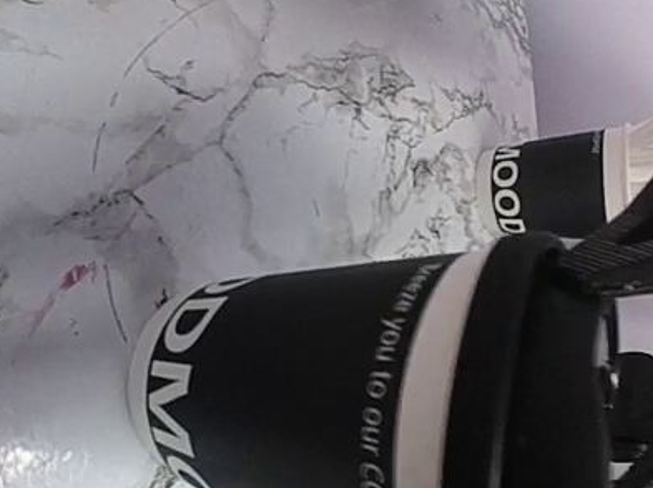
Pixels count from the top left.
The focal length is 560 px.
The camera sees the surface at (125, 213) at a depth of 155 mm.
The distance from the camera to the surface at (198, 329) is 134 mm.
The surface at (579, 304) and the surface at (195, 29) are 148 mm apart.
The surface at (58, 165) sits 137 mm from the camera.
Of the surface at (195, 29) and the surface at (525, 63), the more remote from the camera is the surface at (525, 63).
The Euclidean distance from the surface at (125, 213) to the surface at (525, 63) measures 479 mm.
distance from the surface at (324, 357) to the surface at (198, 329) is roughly 44 mm
